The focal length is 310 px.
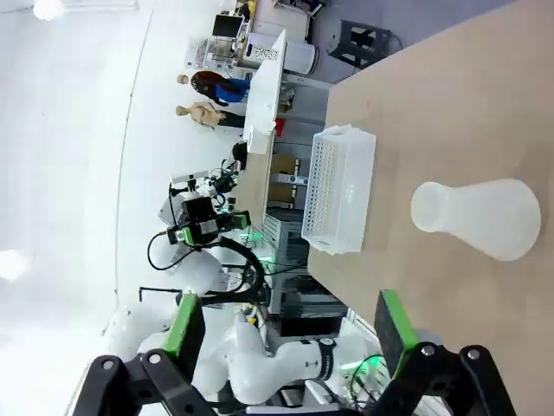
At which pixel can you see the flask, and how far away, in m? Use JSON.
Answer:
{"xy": [479, 215], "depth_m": 0.265}

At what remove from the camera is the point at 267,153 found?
1753mm

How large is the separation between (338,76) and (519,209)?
3.169 metres

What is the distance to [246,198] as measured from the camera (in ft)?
7.504

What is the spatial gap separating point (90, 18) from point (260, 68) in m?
4.383

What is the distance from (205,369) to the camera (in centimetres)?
73.8

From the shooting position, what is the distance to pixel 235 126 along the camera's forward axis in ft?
16.056

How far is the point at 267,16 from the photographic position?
376.1 centimetres

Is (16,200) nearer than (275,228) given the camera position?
No

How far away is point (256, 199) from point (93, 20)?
5046 mm

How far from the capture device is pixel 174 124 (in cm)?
471.6

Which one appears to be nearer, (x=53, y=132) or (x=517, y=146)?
(x=517, y=146)

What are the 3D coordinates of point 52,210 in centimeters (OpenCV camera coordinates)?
(-371.6, -4.8, 421.8)

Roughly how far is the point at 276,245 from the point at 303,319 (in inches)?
24.87

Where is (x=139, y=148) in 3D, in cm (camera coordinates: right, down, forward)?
(-220.6, -102.7, 459.7)

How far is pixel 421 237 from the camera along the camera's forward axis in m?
0.500

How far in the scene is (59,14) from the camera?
385.8cm
